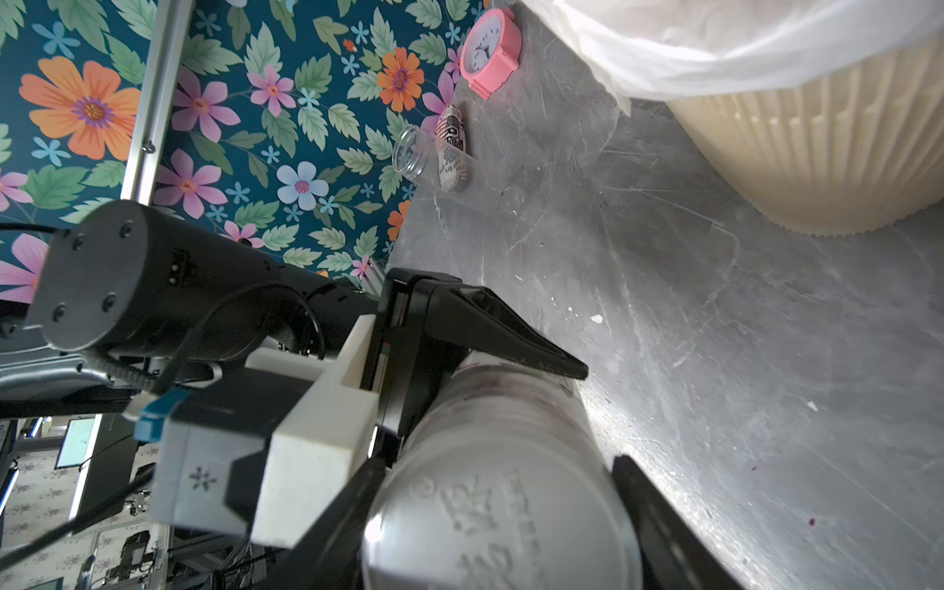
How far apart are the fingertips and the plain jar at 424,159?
The plain jar at 424,159 is 33.1 centimetres away.
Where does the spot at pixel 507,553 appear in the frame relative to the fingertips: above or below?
In the frame, the spot at pixel 507,553 is below the fingertips.
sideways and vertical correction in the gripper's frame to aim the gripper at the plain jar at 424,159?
It's 7.2 centimetres to the left and 4.4 centimetres up.
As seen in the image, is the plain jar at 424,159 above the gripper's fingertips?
Yes.
